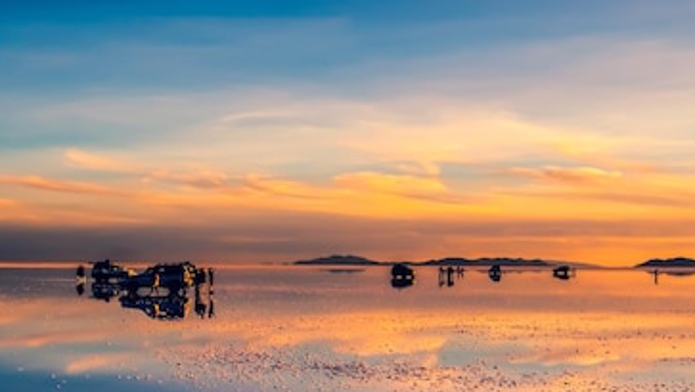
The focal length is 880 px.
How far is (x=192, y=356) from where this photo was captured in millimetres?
38308

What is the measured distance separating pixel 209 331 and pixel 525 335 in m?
18.0

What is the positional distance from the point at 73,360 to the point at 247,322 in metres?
21.9

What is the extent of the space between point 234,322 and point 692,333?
2883 cm

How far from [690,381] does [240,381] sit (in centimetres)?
1621

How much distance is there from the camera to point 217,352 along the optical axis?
3960 cm

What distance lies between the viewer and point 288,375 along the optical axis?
32049 millimetres

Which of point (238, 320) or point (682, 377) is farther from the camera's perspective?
point (238, 320)

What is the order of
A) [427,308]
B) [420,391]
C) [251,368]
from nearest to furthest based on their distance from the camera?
1. [420,391]
2. [251,368]
3. [427,308]

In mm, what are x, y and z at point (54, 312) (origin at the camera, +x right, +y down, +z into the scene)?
(-21414, 8618, 65716)

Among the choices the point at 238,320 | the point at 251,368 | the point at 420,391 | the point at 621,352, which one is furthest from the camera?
the point at 238,320

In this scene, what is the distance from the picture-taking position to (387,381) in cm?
3081

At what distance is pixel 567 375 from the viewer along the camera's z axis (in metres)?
32.3

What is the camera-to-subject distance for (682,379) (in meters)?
31.7

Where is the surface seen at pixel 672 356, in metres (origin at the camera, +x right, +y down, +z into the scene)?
(14.72, 7.27, 38.90)

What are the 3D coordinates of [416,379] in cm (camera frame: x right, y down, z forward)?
(247, 660, 3128)

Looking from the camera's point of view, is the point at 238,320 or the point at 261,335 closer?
the point at 261,335

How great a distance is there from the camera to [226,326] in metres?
55.2

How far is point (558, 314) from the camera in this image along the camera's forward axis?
69043 millimetres

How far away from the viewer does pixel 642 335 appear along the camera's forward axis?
49.8 metres

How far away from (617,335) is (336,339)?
54.4ft

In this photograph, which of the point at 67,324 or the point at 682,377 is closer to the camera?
the point at 682,377

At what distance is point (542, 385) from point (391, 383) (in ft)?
17.2
